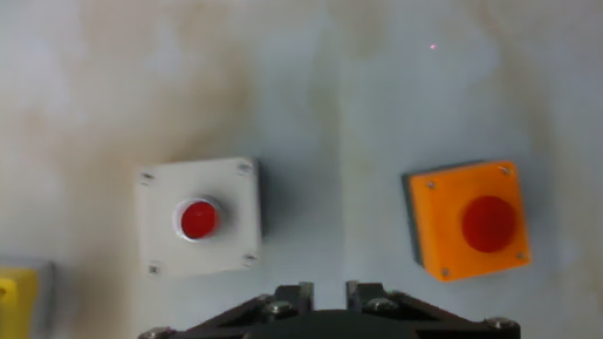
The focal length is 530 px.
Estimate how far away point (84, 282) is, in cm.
40.7
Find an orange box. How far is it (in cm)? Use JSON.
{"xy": [465, 202], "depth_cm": 39.2}
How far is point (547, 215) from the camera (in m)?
0.460
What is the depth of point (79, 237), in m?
0.407
